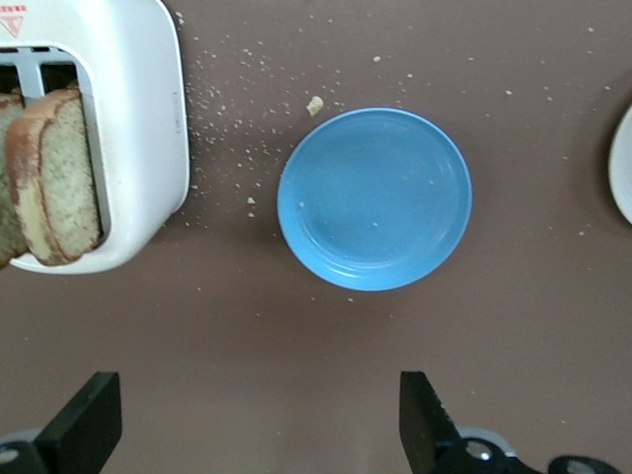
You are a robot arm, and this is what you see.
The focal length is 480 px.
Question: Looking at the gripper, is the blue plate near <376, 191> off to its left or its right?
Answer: right

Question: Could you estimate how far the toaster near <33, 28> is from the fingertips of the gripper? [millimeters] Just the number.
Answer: 279

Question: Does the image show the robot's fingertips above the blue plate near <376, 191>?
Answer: no

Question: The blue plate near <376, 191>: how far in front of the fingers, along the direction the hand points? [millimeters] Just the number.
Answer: 344

